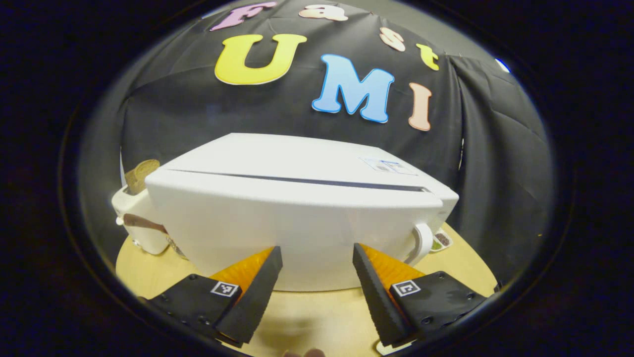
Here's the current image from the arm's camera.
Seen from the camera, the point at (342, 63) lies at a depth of 18 in.
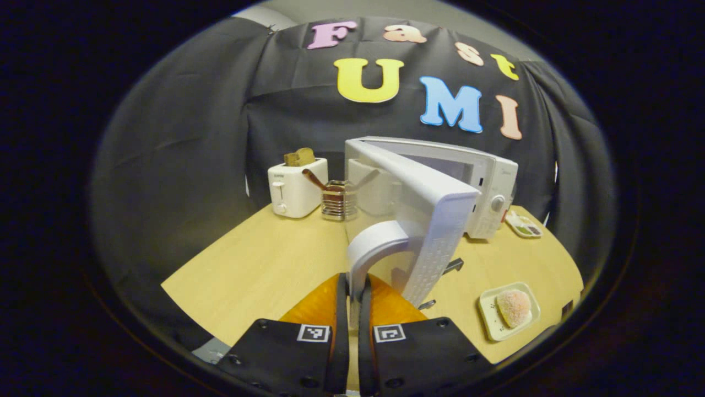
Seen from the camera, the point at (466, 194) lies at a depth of 3 in.
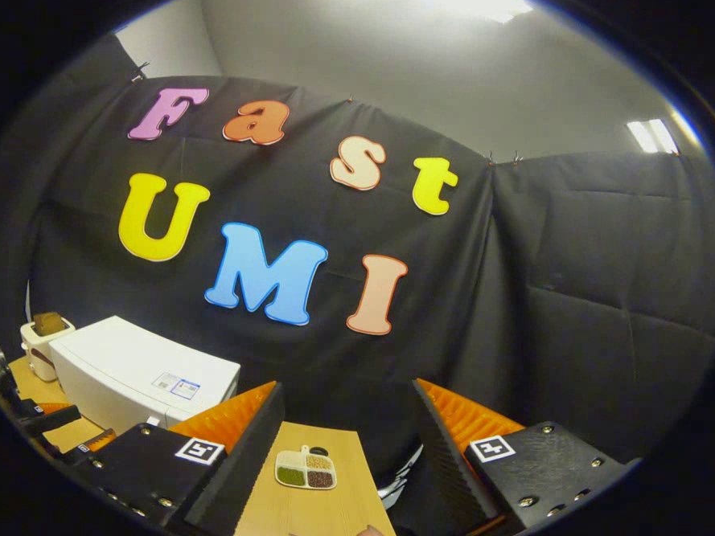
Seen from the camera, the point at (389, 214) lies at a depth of 35 in.
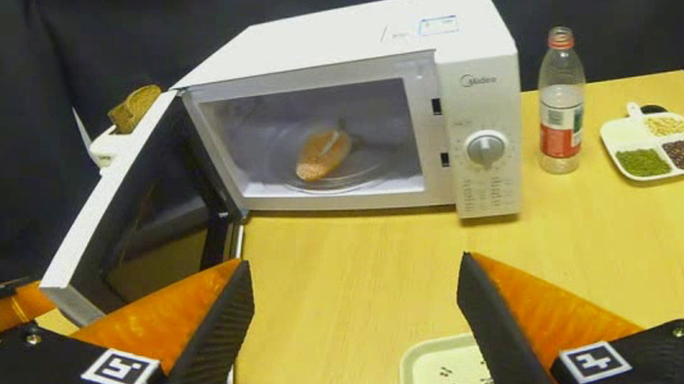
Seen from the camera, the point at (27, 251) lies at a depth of 36 in.
